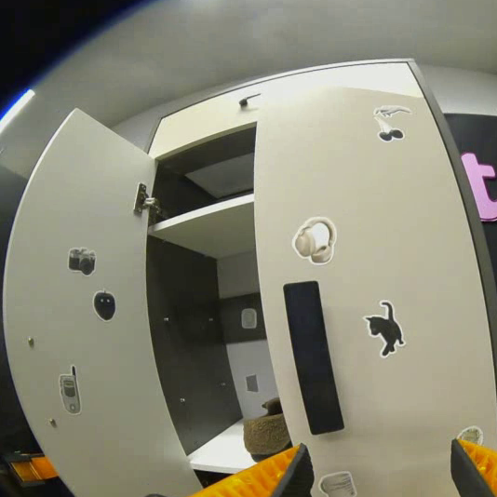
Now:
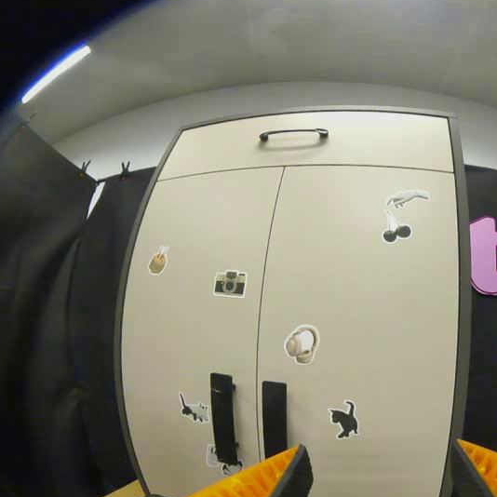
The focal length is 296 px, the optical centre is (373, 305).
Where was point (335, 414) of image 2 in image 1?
[373, 323]
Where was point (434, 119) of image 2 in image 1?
[396, 64]
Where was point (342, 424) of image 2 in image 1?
[383, 336]
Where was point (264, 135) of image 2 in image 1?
[244, 101]
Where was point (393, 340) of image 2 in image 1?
[414, 236]
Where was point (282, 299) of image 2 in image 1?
[294, 219]
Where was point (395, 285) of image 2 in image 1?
[401, 187]
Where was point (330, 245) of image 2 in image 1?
[330, 165]
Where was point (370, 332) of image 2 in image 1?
[390, 232]
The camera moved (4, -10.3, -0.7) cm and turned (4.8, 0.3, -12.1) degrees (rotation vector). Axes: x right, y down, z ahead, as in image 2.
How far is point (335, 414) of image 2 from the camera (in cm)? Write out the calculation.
In image 1: (373, 323)
Lens distortion: too large to triangulate
Depth by eye: about 34.8 cm
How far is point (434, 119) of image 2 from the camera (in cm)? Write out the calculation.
In image 1: (396, 64)
Lens distortion: too large to triangulate
Depth by eye: about 44.5 cm
